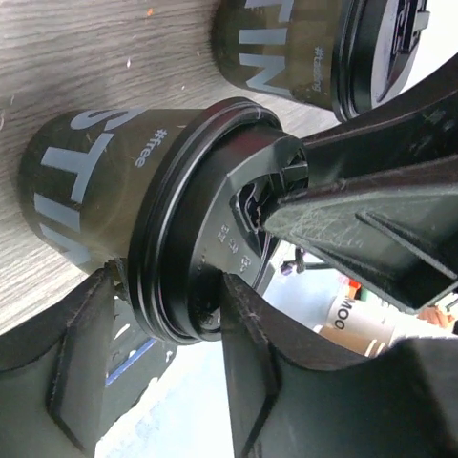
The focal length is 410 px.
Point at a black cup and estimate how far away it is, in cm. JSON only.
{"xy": [322, 52], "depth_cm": 20.7}
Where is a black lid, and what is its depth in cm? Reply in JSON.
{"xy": [386, 21], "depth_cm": 20.2}
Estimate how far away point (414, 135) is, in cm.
17.8
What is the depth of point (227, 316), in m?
0.125
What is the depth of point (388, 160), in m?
0.186
